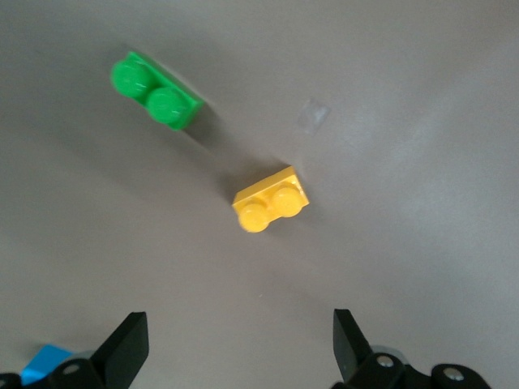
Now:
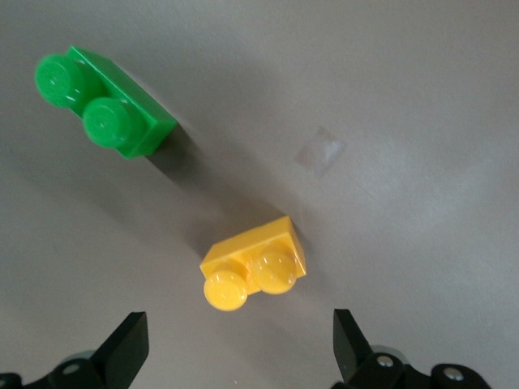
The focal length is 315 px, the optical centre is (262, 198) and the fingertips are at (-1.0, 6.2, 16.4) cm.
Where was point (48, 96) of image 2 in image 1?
[123, 90]
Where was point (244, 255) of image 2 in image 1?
[264, 194]
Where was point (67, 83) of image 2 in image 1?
[136, 80]
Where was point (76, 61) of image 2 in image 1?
[136, 62]
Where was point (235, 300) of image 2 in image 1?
[261, 224]
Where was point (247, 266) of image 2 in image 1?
[267, 201]
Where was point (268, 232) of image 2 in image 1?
[279, 177]
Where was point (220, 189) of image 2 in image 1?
[239, 149]
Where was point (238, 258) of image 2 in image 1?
[260, 196]
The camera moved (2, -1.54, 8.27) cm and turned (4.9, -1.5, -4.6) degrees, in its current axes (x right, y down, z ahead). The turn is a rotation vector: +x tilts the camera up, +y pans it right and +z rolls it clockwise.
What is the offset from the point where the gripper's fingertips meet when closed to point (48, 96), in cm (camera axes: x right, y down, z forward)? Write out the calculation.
Match in image 1: (123, 90)
Lens distortion: small
Corrected for the turn = (123, 90) rotated by (-4.9, 1.5, 4.6) degrees = (144, 110)
Disparity in x = 144 - 48 = 96 px
Pixels from centre = 144 - 262 = -118 px
Depth = (focal length * move right - pixels from centre * move ahead) / disparity = (315 * 2 - (-118) * 8.27) / 96 = (630 - (-975.86)) / 96 = 1605.86 / 96 = 16.7 cm
Right of the camera = (x - centre x) * depth / focal length = (48 - 262) * 16.7 / 315 = -11.3 cm
Down from the camera = (y - centre y) * depth / focal length = (96 - 198) * 16.7 / 315 = -5.4 cm
From the fingertips = (right, down, depth) - fingertips = (-11.3, -5.4, 16.7) - (-1.0, 6.2, 16.4) = (-10.3, -11.6, 0.3) cm
Between the fingers? no
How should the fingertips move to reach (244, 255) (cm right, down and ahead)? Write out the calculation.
Match in image 1: (264, 194)
Lens distortion: small
Corrected for the turn = (264, 194) rotated by (-4.9, 1.5, 4.6) degrees = (271, 221)
Disparity in y = 221 - 255 = -34 px
Pixels from centre = 221 - 198 = 23 px
Depth = (focal length * move down - pixels from centre * move ahead) / disparity = (315 * (-1.54) - 23 * 8.27) / (-34) = (-485.1 - 190.21) / (-34) = -675.31 / (-34) = 19.9 cm
Right of the camera = (x - centre x) * depth / focal length = (244 - 262) * 19.9 / 315 = -1.1 cm
Down from the camera = (y - centre y) * depth / focal length = (255 - 198) * 19.9 / 315 = 3.6 cm
From the fingertips = (right, down, depth) - fingertips = (-1.1, 3.6, 19.9) - (-1.0, 6.2, 16.4) = (-0.1, -2.6, 3.5) cm
Between the fingers? no
